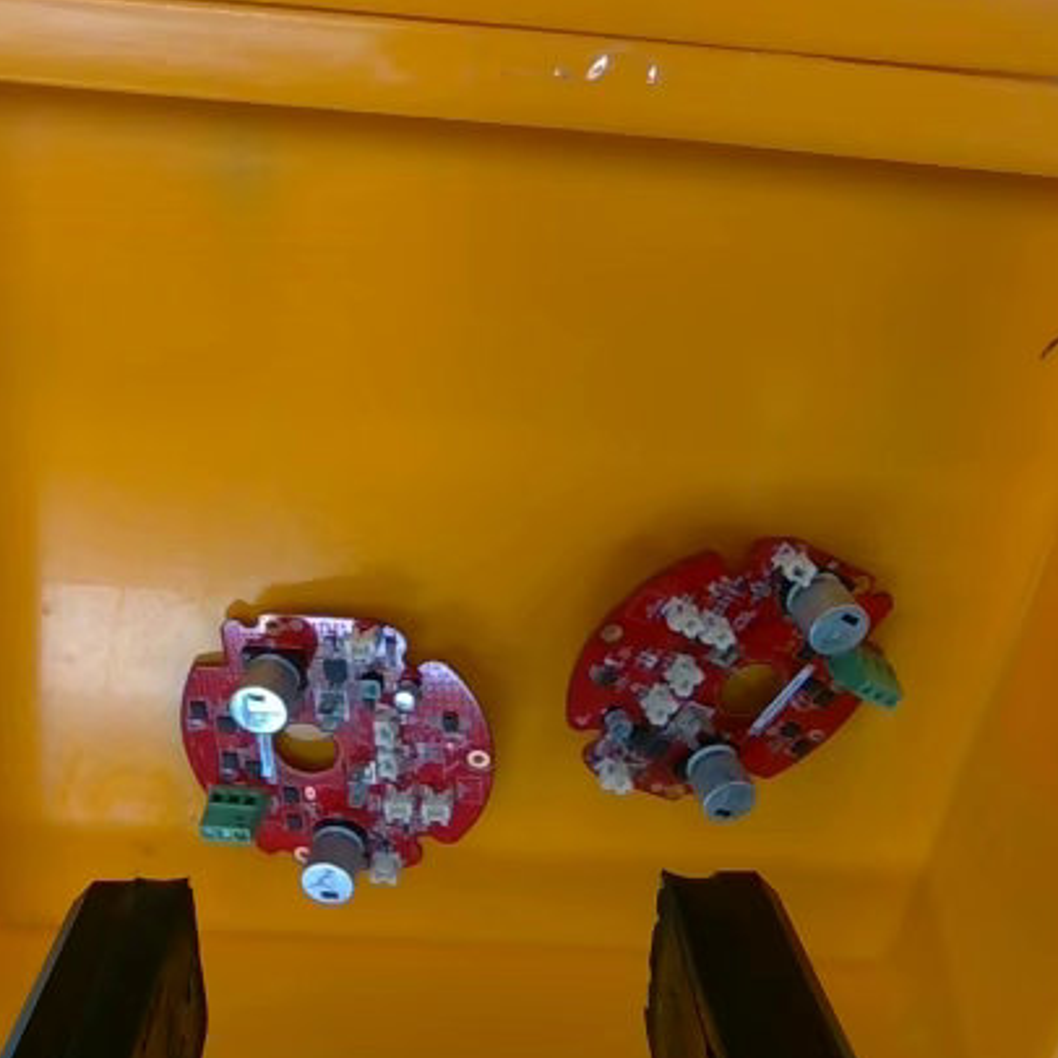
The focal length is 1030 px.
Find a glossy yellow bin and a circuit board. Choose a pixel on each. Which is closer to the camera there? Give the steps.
Glossy yellow bin: at (590, 105), depth ≈ 16.9 cm
Circuit board: at (394, 754), depth ≈ 28.3 cm
Comparison: 16.9 < 28.3
Closer: glossy yellow bin
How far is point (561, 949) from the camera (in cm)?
33.6
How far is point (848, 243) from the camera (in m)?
0.243
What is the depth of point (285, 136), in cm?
23.1
